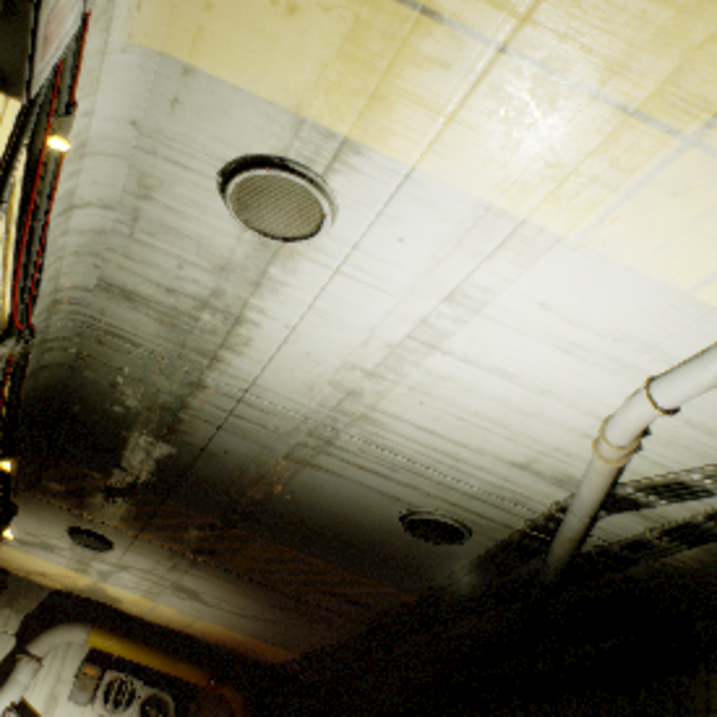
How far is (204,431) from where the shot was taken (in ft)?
30.9

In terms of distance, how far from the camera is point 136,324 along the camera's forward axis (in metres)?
7.74

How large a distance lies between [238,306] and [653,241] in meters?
3.33

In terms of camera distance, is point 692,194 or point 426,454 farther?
point 426,454

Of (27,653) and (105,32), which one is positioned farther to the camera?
(27,653)

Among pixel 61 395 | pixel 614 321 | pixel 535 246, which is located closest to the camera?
pixel 535 246

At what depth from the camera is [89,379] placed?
895 cm

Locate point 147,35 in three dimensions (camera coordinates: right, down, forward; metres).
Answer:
(-1.29, -1.96, 4.82)

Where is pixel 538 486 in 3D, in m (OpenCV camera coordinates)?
(1.74, 1.25, 8.72)

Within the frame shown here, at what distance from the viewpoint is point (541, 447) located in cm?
804

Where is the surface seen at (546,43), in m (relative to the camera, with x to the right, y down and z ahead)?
(0.96, -1.67, 4.44)

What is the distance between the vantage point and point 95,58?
4.82 m

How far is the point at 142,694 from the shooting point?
17304 millimetres

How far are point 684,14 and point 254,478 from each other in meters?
7.39

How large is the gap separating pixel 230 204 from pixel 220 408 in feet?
11.2

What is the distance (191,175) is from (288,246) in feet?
3.02

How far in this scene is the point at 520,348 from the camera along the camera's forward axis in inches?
267

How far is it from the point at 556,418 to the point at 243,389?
2.99 meters

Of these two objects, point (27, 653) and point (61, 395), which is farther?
point (27, 653)

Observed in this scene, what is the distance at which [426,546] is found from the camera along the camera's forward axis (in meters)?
10.8

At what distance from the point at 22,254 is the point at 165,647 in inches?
591

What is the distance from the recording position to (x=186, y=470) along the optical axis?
10514mm

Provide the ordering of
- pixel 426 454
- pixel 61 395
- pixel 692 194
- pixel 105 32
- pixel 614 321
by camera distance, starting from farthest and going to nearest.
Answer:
pixel 61 395, pixel 426 454, pixel 614 321, pixel 692 194, pixel 105 32
